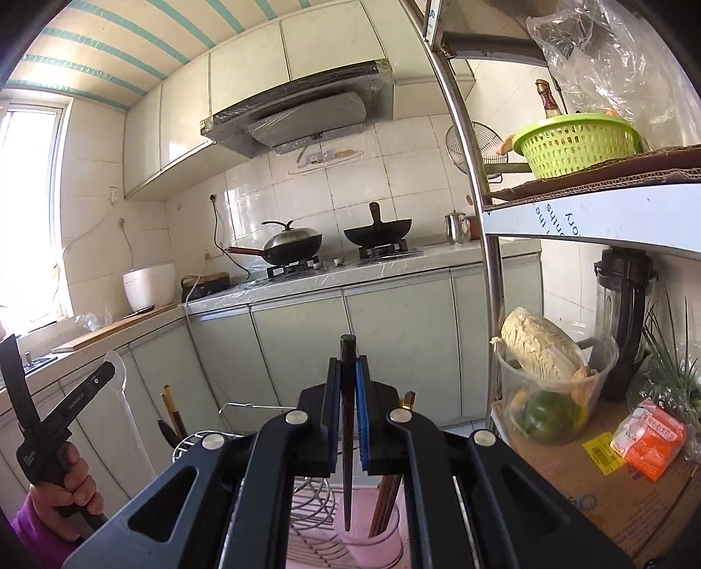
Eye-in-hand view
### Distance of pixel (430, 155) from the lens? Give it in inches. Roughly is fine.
about 51in

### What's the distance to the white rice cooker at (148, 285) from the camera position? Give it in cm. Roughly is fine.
about 107cm

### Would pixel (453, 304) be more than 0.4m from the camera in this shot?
yes

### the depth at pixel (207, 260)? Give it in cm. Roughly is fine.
about 163cm

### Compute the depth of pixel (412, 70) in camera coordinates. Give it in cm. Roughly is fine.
about 85cm

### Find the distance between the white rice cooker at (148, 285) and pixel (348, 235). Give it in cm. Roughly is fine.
about 102cm

